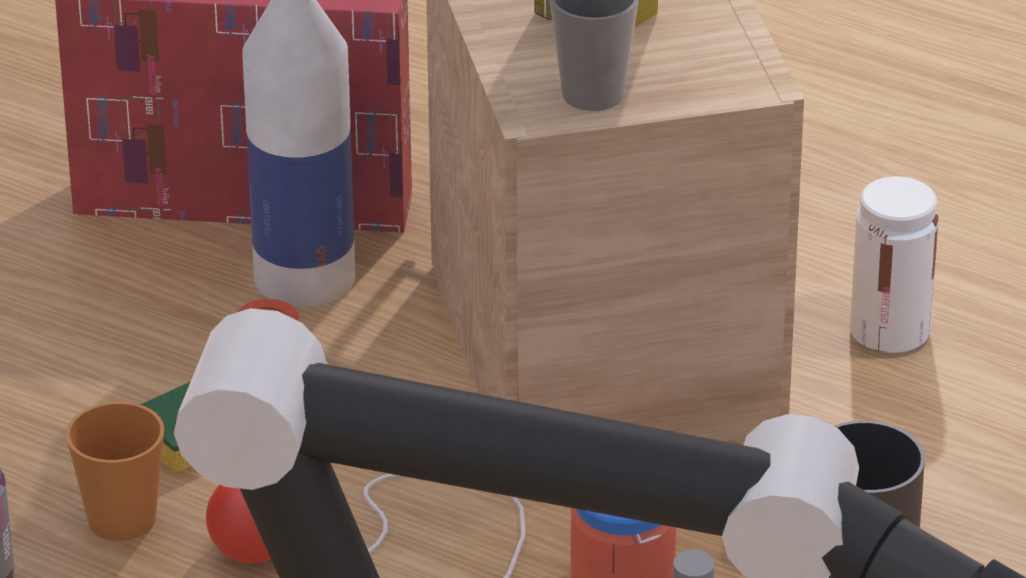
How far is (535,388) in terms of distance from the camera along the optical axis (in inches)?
126.22

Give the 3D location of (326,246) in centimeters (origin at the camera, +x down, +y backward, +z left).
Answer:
(-3.6, -340.6, 15.9)

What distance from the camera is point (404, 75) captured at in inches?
136.23

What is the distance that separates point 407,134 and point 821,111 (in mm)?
412

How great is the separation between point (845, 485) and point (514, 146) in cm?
51.4

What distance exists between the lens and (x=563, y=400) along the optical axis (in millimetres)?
3220

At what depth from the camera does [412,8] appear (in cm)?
382.1

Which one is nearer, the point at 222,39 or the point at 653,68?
the point at 653,68

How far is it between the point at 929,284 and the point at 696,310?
253 millimetres

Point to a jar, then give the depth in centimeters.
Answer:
(894, 265), 331.8 centimeters

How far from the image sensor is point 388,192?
11.480ft

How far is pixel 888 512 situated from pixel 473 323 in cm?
72.6

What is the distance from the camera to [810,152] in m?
3.622

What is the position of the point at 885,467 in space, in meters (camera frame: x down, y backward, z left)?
(0.142, -3.173, -0.296)

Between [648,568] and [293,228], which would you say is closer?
[648,568]

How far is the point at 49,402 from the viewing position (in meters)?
3.330

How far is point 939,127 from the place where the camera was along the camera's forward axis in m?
3.653

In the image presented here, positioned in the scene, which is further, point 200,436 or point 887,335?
point 887,335
